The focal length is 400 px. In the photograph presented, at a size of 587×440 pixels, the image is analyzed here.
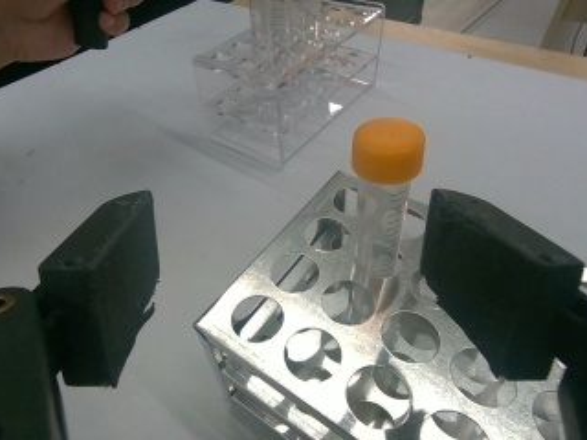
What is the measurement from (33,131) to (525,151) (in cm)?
42.7

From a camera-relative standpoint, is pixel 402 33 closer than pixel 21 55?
No

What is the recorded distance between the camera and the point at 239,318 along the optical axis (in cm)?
14.4

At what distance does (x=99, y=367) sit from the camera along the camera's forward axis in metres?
0.070

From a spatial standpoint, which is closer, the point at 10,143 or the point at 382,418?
the point at 382,418

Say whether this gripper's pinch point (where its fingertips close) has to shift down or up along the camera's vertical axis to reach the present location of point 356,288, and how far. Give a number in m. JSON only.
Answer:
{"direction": "down", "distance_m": 0.019}

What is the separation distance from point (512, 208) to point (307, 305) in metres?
0.197

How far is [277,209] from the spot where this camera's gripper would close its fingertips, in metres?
0.170

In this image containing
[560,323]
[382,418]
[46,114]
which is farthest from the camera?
[46,114]

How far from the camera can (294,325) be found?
5.48 inches

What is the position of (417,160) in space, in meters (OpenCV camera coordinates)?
(0.035, -0.017, 0.118)

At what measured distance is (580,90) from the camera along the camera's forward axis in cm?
37.5

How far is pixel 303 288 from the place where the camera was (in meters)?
0.154

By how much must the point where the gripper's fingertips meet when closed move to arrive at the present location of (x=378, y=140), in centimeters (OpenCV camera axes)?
(2.5, -3.0, 0.6)

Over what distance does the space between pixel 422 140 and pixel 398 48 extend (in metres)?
0.379

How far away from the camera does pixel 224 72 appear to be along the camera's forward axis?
28.3 cm

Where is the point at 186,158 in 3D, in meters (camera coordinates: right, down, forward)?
(-0.089, -0.051, 0.325)

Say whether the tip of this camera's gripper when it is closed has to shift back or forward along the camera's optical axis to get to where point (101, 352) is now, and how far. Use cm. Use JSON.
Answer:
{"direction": "back", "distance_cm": 4.3}

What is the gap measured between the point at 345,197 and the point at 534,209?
15.7 centimetres

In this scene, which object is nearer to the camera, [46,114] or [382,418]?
[382,418]

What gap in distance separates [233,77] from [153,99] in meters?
0.140

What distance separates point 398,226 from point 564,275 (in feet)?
0.218

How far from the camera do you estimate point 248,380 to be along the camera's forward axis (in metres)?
0.155

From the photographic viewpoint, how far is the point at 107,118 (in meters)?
0.371

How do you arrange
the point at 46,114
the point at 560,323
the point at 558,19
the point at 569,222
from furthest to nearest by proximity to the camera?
the point at 558,19
the point at 46,114
the point at 569,222
the point at 560,323

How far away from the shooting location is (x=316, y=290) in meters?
0.149

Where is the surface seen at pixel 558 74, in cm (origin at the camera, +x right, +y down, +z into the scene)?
(27.6, -15.3, 43.8)
